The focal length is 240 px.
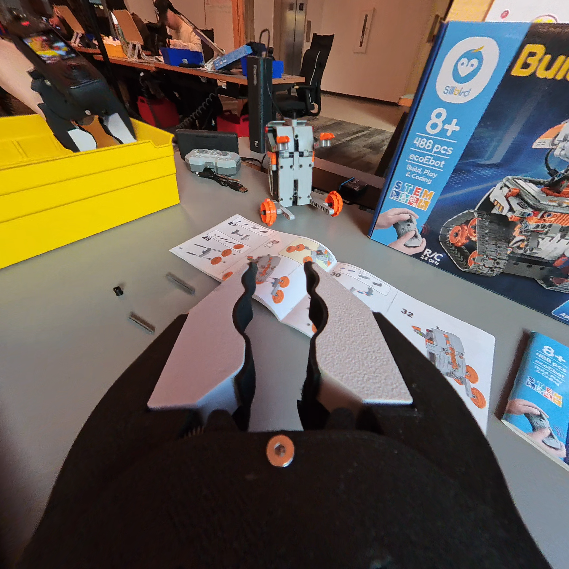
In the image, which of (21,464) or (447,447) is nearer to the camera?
(447,447)

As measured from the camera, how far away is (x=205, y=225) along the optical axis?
1.195 feet

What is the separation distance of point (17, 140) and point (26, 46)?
7.00 inches

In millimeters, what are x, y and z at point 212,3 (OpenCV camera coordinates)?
(-1377, -5384, 4573)

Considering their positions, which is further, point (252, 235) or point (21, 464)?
point (252, 235)

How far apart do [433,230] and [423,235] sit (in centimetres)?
1.3

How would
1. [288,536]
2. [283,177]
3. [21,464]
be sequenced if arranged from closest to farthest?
[288,536] < [21,464] < [283,177]

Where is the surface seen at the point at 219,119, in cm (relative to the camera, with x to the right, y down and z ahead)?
(-75.7, -190.8, 276.7)

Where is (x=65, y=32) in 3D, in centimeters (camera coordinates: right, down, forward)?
(-278.6, -320.3, 303.0)

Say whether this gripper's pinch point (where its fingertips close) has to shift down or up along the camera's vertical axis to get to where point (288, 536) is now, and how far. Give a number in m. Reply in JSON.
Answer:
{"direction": "down", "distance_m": 0.055}

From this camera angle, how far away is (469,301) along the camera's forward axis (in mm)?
282

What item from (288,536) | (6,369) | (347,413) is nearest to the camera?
(288,536)

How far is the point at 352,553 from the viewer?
0.038 metres

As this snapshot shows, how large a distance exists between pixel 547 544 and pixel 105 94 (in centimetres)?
53.4

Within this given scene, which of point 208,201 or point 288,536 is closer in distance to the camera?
point 288,536

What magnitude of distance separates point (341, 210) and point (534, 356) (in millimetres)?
311

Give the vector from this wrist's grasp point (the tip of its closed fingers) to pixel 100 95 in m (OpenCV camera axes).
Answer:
(-0.207, -0.200, 0.116)

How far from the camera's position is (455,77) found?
220 millimetres

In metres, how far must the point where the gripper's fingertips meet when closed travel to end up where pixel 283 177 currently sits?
0.267

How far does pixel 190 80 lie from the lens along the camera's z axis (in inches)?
83.57

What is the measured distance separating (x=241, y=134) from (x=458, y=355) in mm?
3129

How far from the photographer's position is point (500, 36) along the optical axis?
0.192m

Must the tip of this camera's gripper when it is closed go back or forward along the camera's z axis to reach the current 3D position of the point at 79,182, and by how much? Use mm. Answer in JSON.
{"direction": "forward", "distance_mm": 129}

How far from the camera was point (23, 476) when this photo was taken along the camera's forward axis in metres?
0.149

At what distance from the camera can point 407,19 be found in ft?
16.217

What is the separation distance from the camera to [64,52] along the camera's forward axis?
257mm

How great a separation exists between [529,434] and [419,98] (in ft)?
1.029
